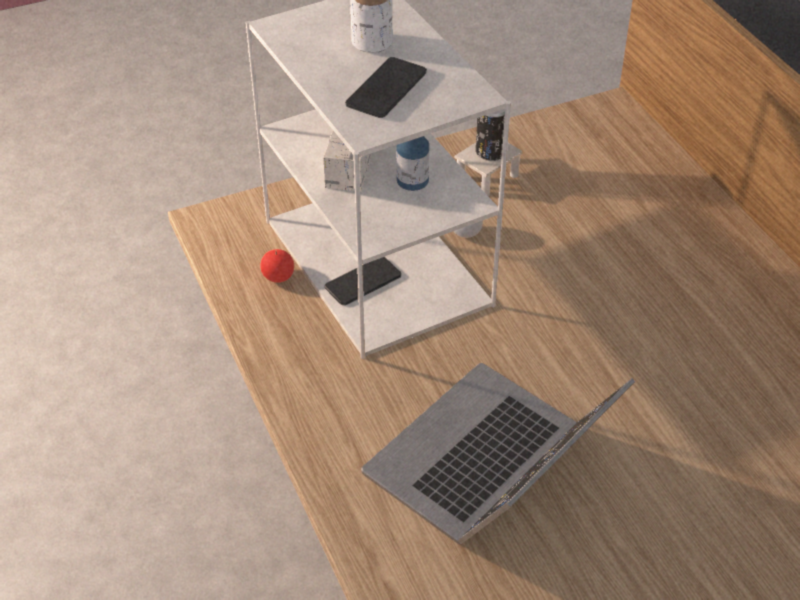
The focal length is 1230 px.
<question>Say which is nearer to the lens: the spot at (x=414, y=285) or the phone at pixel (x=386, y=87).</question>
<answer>phone at pixel (x=386, y=87)</answer>
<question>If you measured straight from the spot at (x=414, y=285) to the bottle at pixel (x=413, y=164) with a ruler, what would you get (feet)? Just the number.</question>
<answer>1.0</answer>
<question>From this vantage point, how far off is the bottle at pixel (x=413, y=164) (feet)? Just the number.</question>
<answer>7.2</answer>
